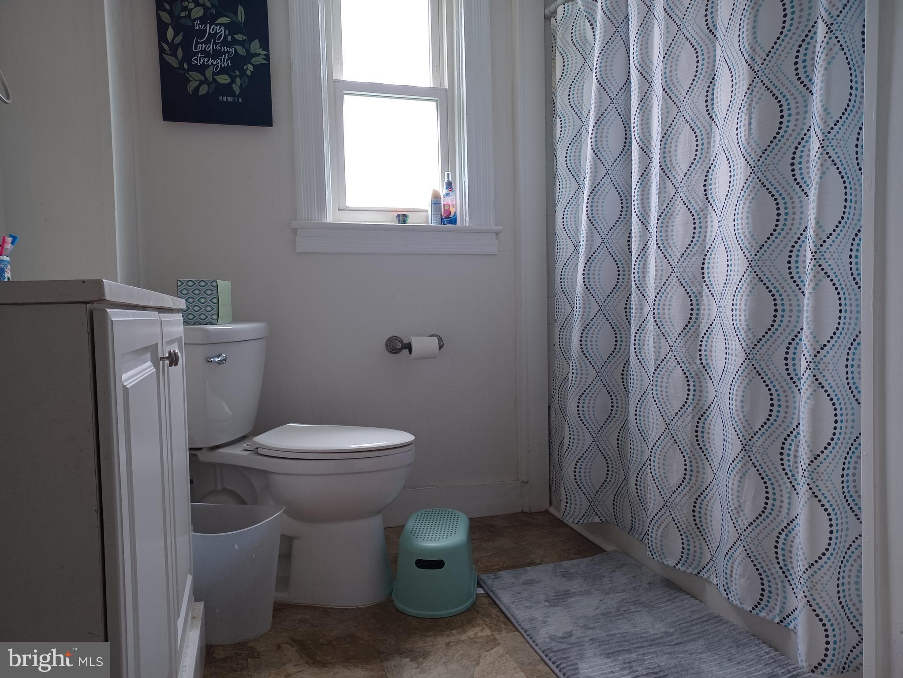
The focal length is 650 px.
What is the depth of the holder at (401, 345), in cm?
244.9
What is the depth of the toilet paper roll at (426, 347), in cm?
242.1
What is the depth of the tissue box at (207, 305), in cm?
190.7
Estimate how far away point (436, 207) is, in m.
2.527
